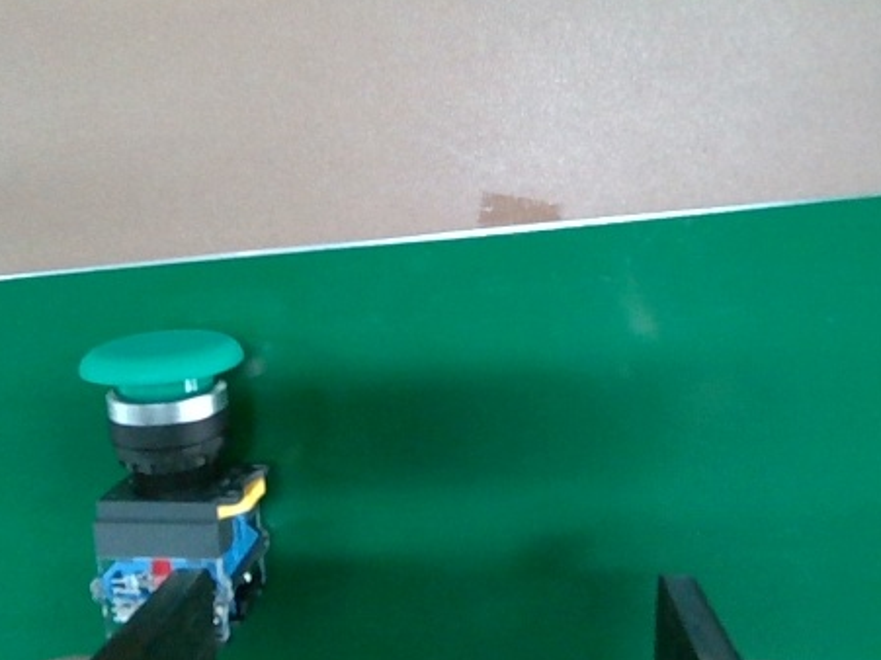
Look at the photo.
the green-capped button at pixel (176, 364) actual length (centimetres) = 4.1
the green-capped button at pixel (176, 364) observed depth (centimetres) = 19.4
